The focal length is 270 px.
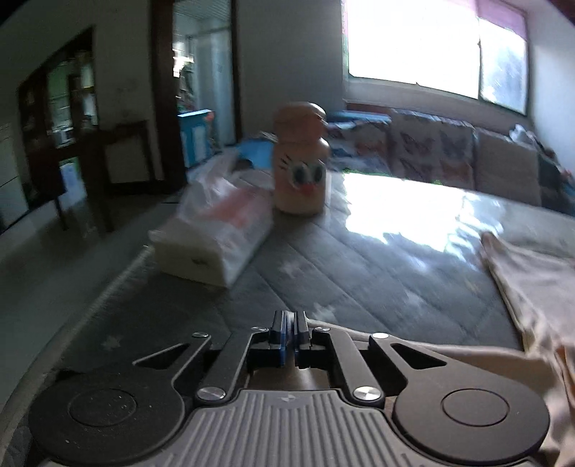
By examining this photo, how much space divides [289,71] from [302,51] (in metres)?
0.185

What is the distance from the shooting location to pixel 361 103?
1.791 metres

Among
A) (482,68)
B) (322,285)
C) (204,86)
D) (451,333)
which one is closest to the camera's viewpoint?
(451,333)

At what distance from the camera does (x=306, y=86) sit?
5.438ft

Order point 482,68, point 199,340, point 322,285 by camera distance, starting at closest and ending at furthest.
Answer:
point 199,340 → point 322,285 → point 482,68

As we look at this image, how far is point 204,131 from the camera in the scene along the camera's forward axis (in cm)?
311.3

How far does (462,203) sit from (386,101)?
2.145 meters

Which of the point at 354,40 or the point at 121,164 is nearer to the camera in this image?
the point at 354,40

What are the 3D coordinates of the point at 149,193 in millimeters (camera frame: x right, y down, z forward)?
(-1426, -603, 2398)

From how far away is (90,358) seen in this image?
16.8cm

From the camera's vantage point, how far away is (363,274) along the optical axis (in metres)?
0.263

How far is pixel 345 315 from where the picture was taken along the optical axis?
21.8cm

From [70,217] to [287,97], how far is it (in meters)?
2.501

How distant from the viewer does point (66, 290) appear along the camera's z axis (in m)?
1.244

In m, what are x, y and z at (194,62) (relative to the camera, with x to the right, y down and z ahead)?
(-1.426, -2.844, 3.061)

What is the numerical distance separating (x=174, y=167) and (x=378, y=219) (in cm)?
245.1

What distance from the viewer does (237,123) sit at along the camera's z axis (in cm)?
189.9

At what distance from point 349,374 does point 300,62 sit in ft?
6.723

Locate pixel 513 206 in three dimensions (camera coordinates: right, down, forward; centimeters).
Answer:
(51.0, -10.7, 44.3)

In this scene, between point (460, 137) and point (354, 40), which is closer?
point (460, 137)

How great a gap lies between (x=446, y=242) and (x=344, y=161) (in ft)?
4.310

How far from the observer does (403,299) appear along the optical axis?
23.1 cm
